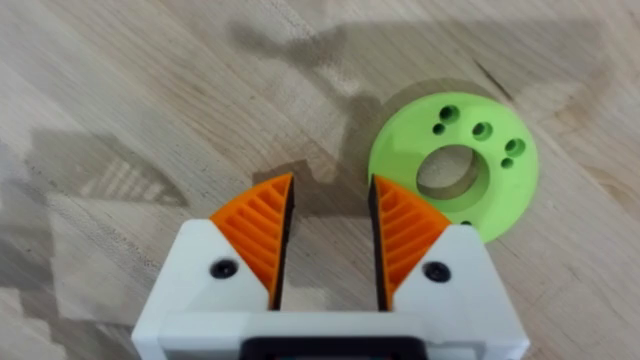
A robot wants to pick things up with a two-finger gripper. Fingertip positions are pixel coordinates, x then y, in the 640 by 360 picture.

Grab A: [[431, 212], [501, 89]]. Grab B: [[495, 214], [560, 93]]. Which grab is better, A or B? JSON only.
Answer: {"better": "A", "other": "finger_hits_object"}

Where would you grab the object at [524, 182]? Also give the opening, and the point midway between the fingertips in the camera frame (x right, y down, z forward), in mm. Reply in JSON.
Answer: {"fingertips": [[419, 211], [500, 81]], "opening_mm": 84, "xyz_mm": [75, -14, 206]}

